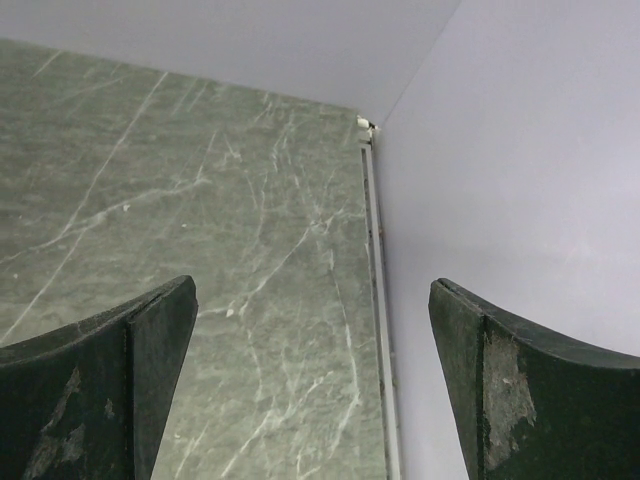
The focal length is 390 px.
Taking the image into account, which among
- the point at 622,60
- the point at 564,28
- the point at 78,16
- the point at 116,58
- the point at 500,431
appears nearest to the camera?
the point at 500,431

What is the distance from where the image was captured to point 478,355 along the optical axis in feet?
0.34

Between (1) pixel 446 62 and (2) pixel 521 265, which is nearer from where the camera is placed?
(2) pixel 521 265

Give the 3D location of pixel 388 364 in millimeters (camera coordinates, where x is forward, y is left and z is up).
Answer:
(535, -83, -174)

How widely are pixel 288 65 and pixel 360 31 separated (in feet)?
0.42

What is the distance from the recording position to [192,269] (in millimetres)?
503

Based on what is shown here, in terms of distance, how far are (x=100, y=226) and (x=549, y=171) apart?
506 millimetres

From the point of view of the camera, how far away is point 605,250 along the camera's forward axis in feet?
0.94

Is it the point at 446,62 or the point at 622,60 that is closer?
the point at 622,60

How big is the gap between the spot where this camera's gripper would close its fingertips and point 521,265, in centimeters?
28.4

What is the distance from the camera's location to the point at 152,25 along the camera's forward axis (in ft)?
1.83

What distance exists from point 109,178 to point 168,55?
22.2 cm

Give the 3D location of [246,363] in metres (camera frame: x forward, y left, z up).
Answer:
(0.474, 0.098, -0.153)

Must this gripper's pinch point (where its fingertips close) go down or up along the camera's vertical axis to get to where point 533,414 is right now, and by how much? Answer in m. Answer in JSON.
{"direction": "down", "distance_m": 0.019}

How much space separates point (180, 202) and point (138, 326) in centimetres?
46.8

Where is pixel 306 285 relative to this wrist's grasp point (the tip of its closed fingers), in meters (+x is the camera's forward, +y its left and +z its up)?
(0.391, 0.026, -0.049)

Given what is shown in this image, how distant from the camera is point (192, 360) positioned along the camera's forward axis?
1.502 ft

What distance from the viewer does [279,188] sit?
0.59 metres

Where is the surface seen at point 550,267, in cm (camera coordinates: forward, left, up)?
(33.3, -19.0, -2.6)

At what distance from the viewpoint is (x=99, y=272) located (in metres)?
0.47

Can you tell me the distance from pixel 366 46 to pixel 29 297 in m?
0.55

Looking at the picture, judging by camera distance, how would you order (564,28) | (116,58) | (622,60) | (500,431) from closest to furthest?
1. (500,431)
2. (622,60)
3. (564,28)
4. (116,58)

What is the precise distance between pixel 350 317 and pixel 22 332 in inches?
14.97

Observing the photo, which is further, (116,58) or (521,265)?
(116,58)

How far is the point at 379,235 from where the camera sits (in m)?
0.63

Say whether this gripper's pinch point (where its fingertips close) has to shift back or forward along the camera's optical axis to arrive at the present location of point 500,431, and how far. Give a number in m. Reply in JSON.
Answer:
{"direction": "back", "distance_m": 0.057}

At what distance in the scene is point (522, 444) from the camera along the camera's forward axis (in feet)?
0.27
